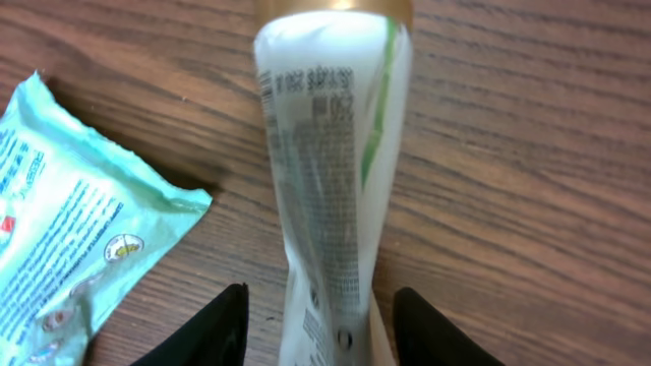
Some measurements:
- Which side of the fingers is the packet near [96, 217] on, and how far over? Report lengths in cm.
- left 8.2 cm
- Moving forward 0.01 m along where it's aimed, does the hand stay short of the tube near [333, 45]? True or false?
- true
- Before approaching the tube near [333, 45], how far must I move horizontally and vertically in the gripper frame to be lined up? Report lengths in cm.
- right 0.3 cm / up 6.8 cm
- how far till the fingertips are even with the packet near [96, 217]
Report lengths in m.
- around 0.030 m
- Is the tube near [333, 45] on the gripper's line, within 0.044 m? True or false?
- false
